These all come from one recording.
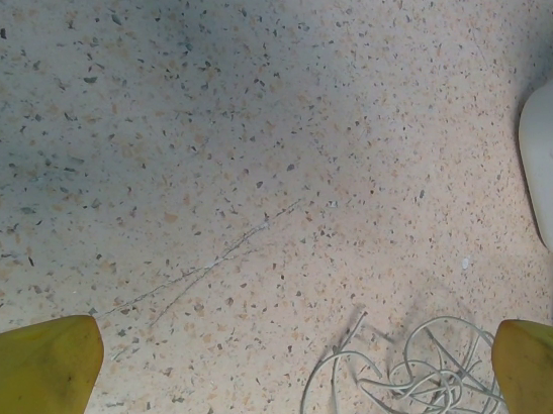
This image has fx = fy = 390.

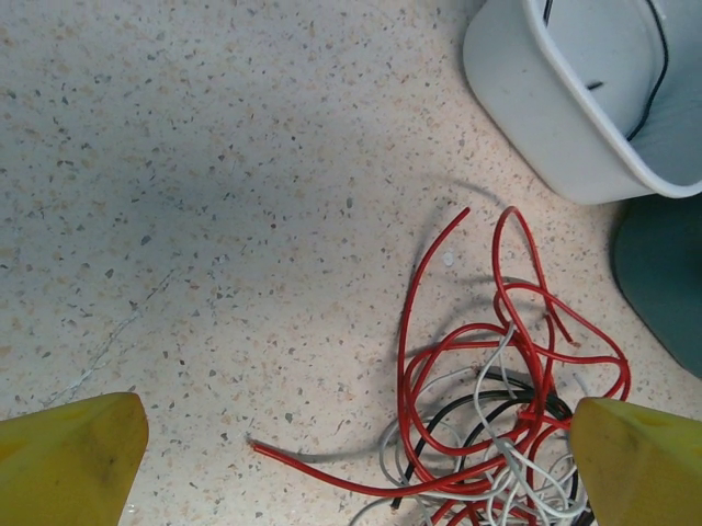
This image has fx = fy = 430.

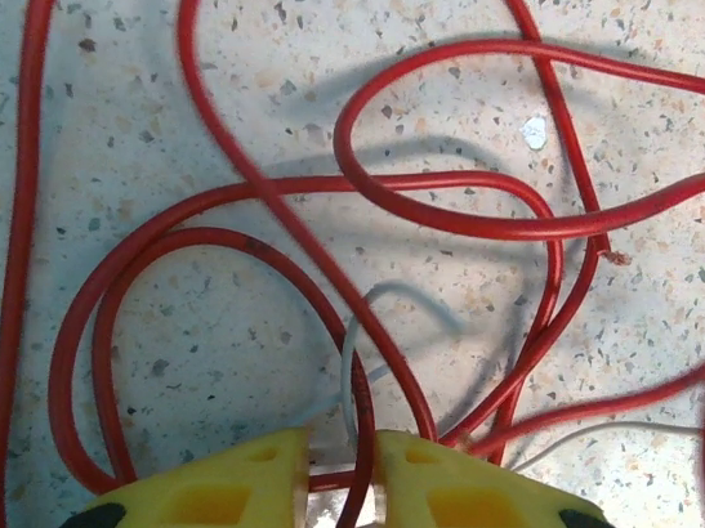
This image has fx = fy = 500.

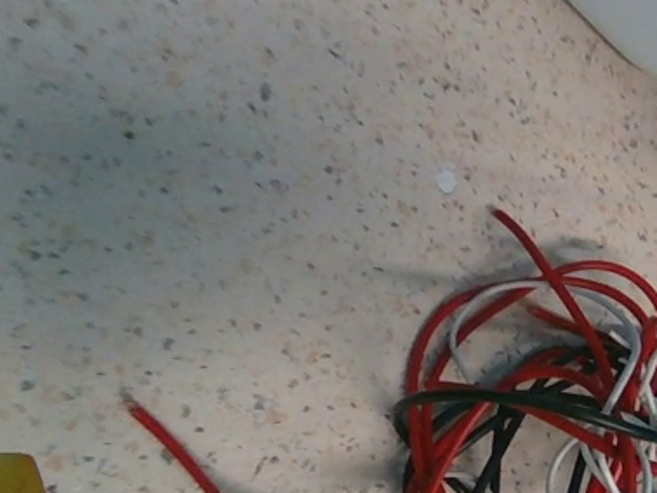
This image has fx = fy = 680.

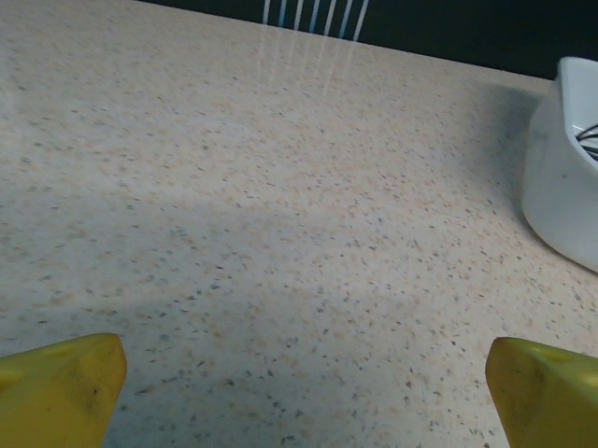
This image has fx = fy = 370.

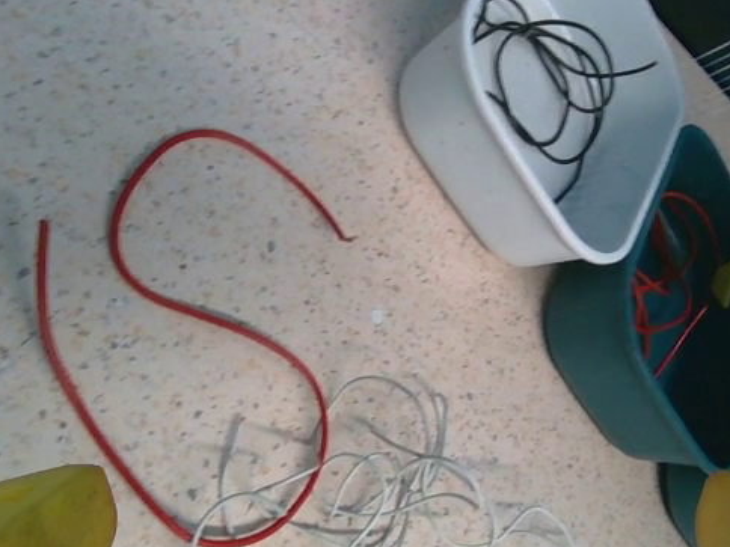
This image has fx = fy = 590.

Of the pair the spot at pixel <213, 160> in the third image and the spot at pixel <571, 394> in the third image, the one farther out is the spot at pixel <571, 394> in the third image.
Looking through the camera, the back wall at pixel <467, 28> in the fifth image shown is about 439 millimetres away.
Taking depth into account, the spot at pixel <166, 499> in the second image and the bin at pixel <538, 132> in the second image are 251 millimetres apart.
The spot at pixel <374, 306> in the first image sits 218 millimetres from the camera.
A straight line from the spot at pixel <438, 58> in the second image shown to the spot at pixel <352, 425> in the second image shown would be 211 millimetres long.
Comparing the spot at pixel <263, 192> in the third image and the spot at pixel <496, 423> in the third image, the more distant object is the spot at pixel <496, 423> in the third image.
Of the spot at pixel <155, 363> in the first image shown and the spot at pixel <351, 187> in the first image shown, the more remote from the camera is the spot at pixel <351, 187> in the first image shown.
